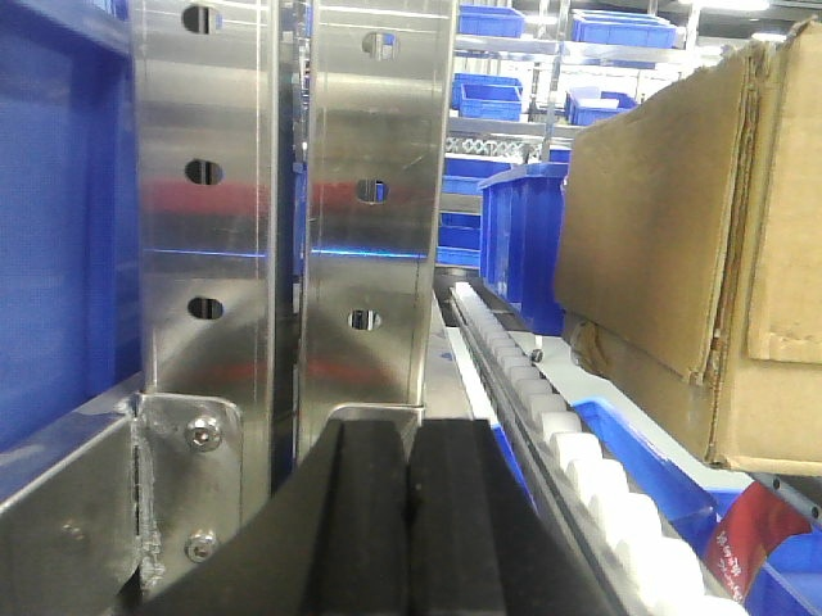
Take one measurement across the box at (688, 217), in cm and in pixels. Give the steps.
True size ≈ 19.4 cm
Opposite edges: (688, 78), (688, 449)
Size in the image = 449 − 78 = 371 px
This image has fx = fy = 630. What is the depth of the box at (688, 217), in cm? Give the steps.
Depth = focal length × true size ÷ size in the image = 630 × 19.4 ÷ 371 = 32.9 cm
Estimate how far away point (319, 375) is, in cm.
24.6
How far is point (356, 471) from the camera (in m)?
0.099
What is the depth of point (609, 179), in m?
0.460
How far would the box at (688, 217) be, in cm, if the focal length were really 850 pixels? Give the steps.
Depth = focal length × true size ÷ size in the image = 850 × 19.4 ÷ 371 = 44.4 cm
